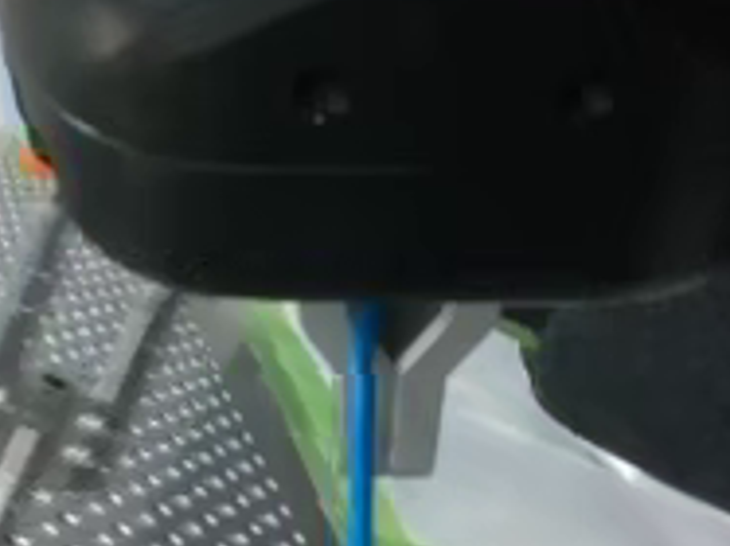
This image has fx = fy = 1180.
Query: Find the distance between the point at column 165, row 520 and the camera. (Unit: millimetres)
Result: About 433 mm.
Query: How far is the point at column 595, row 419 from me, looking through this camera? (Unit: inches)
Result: About 35 in.
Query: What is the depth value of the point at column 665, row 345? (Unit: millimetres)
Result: About 856 mm.
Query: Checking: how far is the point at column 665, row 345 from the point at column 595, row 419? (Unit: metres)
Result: About 0.08 m.
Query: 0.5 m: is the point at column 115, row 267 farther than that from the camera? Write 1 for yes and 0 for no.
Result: 1
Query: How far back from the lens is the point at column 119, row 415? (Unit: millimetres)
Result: About 224 mm.
